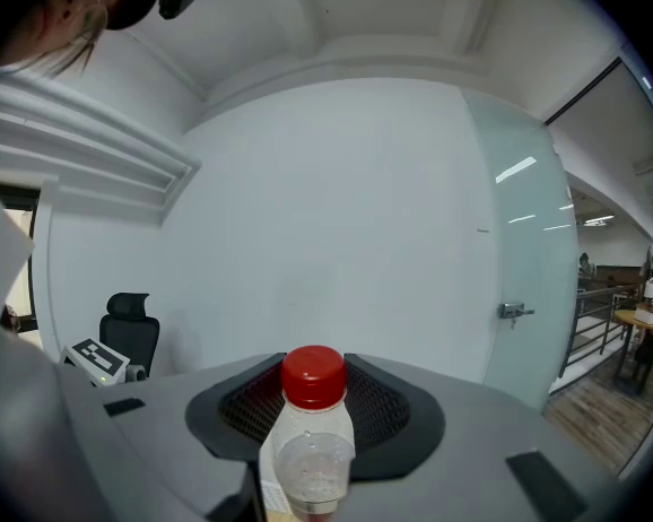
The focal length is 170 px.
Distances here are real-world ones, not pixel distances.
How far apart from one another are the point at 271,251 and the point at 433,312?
2.981ft

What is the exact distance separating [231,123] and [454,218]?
1.56 m

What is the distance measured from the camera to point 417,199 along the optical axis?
2.582 ft

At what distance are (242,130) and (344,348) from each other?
4.975ft

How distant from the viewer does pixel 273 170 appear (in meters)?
0.90

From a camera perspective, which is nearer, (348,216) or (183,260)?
(348,216)

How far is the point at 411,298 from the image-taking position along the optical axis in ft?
2.61

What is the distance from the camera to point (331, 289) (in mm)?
856

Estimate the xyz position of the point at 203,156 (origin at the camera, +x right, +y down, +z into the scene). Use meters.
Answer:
(-0.893, -0.787, 0.986)

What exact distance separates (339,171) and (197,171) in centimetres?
104.5

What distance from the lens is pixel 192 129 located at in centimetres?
101.5

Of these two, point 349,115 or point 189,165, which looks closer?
point 349,115

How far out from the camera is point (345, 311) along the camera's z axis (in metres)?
0.85

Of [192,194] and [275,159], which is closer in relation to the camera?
[275,159]

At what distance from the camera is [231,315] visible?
0.95m

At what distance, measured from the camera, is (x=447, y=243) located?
76.5 cm

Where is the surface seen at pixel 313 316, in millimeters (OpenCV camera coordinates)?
(-67, 295, 871)
